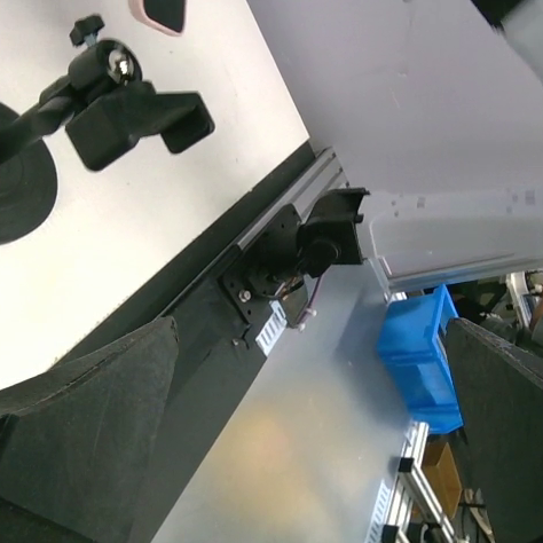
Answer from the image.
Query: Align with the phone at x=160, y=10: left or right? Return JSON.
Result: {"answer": "left"}
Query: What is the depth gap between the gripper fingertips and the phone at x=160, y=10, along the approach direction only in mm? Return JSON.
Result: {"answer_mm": 301}
